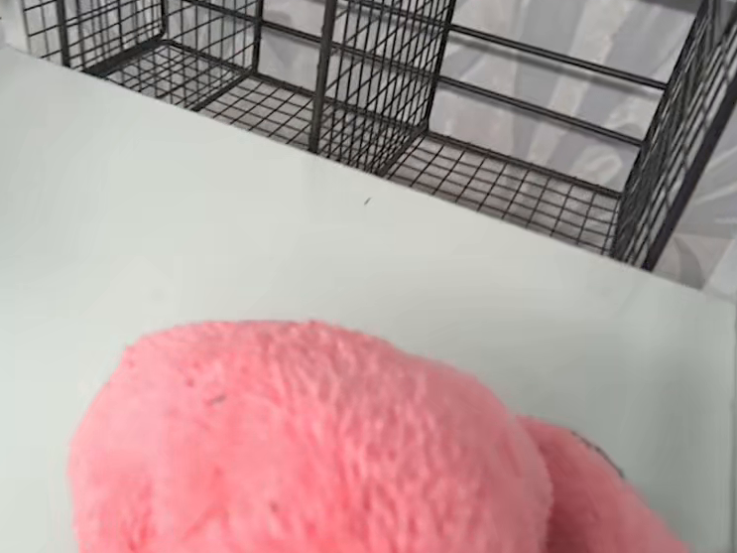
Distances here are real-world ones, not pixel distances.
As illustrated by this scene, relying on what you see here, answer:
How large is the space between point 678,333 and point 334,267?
0.100 meters

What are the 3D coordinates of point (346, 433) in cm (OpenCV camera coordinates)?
(-0.3, 1.5, 6.7)

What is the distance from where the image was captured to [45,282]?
18.5cm

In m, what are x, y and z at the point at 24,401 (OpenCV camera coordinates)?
(-0.084, 0.028, 0.156)

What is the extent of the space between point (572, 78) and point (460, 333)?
282 mm

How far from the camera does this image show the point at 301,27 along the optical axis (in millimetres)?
447

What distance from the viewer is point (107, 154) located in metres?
0.232

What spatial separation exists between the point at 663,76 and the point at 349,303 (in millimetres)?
298

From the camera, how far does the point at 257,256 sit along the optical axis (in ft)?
0.667

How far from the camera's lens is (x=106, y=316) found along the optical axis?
7.02 inches

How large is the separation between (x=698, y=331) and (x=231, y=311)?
0.134 meters

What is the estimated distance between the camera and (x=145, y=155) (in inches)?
9.22

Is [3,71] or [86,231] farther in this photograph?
[3,71]

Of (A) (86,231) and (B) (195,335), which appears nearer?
(B) (195,335)

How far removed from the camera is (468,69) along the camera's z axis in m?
0.444

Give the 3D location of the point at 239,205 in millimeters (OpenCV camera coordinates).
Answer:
(-44, -22, 220)

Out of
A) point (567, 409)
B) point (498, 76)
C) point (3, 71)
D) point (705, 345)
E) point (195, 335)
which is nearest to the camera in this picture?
point (195, 335)

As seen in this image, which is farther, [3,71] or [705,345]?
[3,71]

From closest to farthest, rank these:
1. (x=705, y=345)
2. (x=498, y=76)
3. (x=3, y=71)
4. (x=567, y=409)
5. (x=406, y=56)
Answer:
(x=567, y=409) < (x=705, y=345) < (x=3, y=71) < (x=406, y=56) < (x=498, y=76)

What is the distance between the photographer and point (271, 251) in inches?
8.11

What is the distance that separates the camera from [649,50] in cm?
40.0

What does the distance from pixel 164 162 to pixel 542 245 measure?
0.132 m

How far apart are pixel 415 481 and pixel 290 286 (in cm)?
13.5
